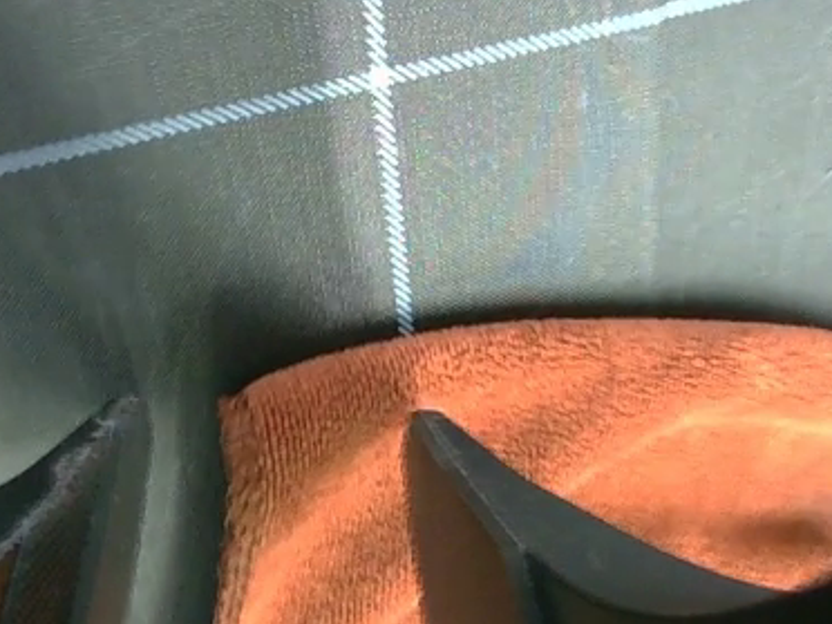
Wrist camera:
Operator: Where is the rust-brown towel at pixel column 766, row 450 left-right relative to the gripper fingers, and how far?
Robot: 11.1cm right.
Operator: how much further forward from the fingertips to the rust-brown towel
Robot: 2.1cm.
